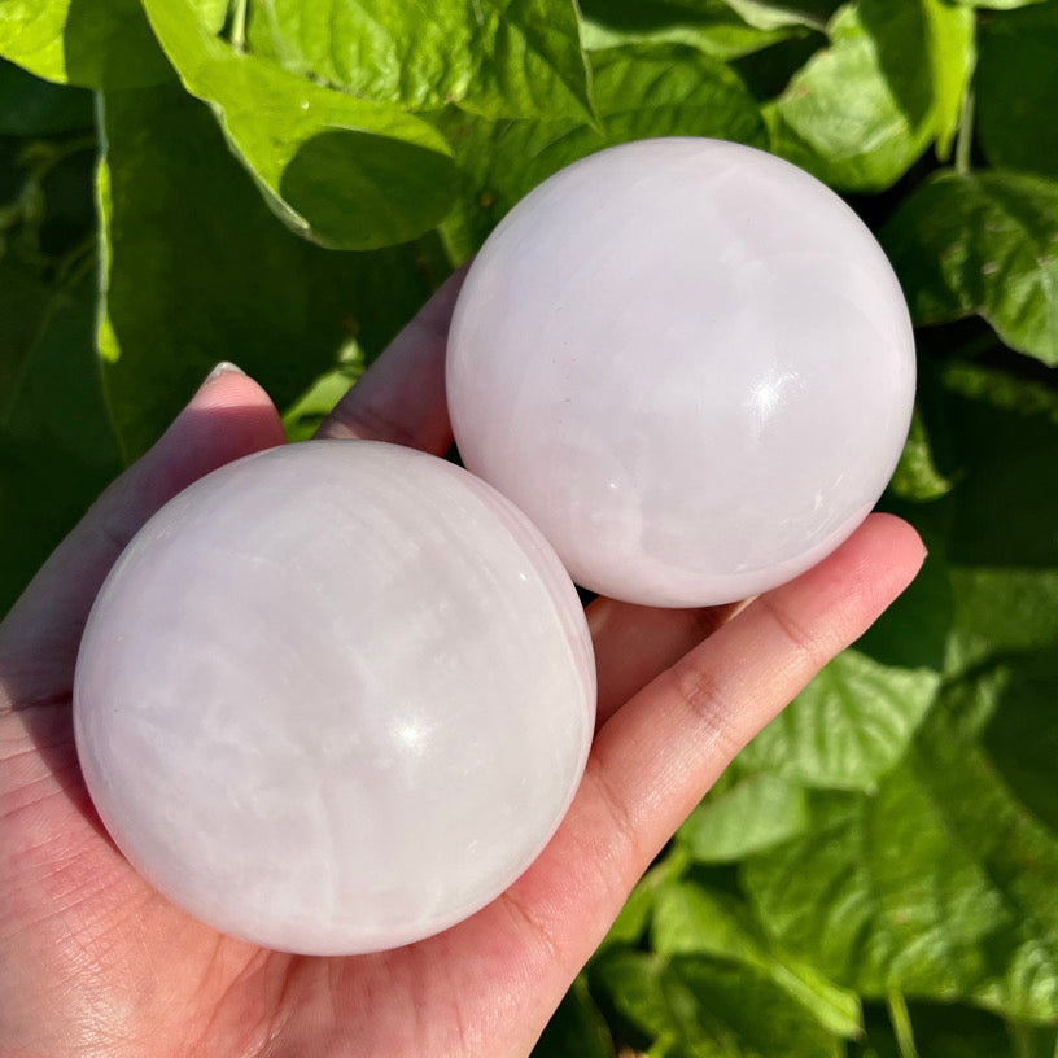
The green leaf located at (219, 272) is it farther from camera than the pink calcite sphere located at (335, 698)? Yes
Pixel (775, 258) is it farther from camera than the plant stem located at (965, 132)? No
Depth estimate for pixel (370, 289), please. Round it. Maybe 33 centimetres.
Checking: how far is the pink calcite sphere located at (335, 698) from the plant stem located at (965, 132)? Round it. approx 17 centimetres
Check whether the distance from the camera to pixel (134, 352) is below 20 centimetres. No
